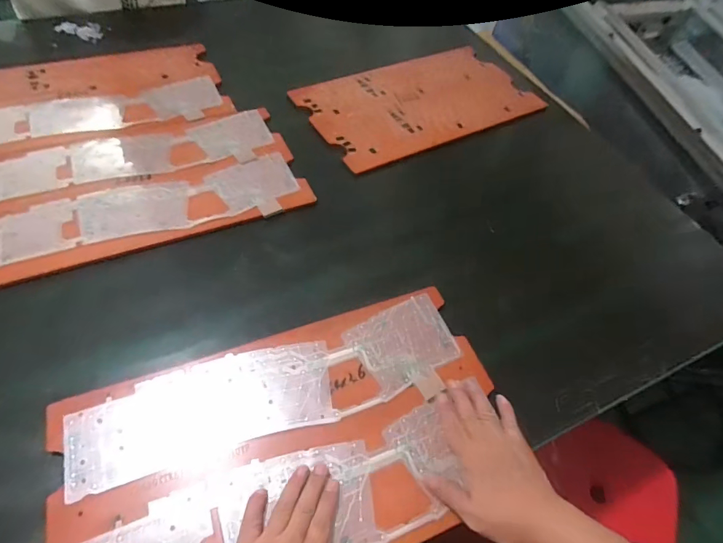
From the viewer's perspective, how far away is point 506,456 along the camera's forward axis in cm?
42.9

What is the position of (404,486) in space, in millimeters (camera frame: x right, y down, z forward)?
(44, 220, 432)

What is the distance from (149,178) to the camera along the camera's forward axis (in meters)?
0.645

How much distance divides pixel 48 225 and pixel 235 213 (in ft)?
0.796

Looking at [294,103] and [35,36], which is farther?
[35,36]

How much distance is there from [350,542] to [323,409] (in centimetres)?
12.8

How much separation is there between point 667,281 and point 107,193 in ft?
2.628

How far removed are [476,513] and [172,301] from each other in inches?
16.02

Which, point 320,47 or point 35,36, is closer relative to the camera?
point 35,36

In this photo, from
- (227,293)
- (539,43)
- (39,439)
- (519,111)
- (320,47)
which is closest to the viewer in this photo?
(39,439)

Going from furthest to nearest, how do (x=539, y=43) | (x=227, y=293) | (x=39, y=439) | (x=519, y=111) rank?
(x=539, y=43) > (x=519, y=111) > (x=227, y=293) > (x=39, y=439)

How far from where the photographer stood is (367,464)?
0.442 metres

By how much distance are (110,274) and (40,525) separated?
27.4 centimetres

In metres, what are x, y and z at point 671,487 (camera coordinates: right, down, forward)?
(0.525, 0.365, 0.714)

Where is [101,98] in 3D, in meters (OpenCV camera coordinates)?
(-0.458, -0.305, 0.744)

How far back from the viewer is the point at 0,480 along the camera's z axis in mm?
399

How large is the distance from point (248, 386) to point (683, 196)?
86.3 cm

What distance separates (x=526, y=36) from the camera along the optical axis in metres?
1.090

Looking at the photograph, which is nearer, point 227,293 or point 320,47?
point 227,293

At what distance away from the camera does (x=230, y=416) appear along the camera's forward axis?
45.4 centimetres

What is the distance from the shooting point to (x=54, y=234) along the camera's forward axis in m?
0.561

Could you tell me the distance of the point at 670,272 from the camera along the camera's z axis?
1.900 ft

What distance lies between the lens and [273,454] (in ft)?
1.431
